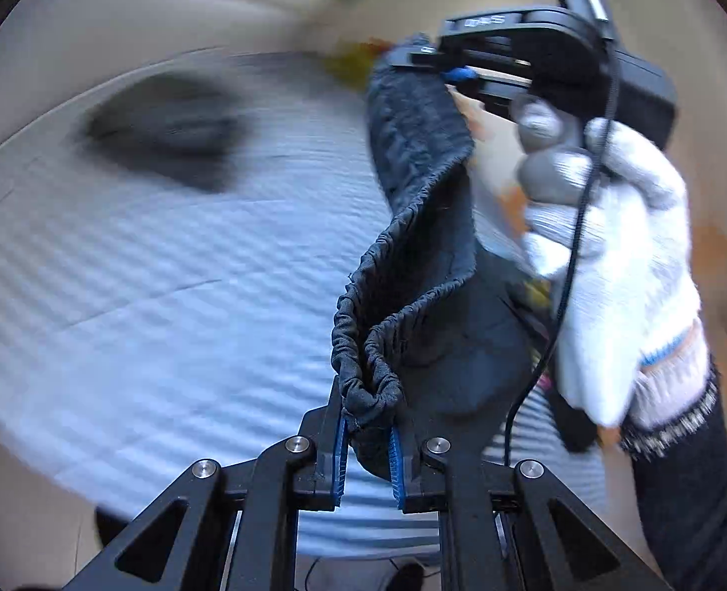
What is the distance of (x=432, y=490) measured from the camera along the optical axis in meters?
0.06

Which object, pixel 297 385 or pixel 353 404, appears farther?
pixel 297 385

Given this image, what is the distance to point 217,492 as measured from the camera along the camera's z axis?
5.5cm

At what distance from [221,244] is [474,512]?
0.24 m

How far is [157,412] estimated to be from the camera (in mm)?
142

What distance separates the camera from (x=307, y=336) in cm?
23.8

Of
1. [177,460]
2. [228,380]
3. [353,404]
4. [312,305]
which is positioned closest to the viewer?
[353,404]

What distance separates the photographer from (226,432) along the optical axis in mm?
160

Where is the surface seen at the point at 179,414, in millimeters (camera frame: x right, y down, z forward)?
(-110, 71, 149)

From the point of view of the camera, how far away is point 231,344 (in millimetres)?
200

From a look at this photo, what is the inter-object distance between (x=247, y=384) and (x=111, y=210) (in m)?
0.18

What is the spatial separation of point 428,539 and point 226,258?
28.0cm

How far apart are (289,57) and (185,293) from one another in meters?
0.97

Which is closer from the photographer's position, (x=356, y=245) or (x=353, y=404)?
(x=353, y=404)

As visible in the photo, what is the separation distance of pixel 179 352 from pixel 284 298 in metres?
0.10

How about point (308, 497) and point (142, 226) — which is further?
point (142, 226)

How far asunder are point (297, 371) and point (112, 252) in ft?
0.55

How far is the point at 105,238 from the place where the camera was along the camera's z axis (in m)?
0.16

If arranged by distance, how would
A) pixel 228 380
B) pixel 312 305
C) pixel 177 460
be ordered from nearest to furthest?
pixel 177 460 < pixel 228 380 < pixel 312 305

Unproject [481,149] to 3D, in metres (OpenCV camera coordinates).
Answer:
(0.687, -0.850, 1.549)

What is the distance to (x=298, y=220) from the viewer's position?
30.3cm

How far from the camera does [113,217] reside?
173mm

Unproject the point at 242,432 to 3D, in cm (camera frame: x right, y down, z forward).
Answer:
(-7.6, 8.5, 16.6)
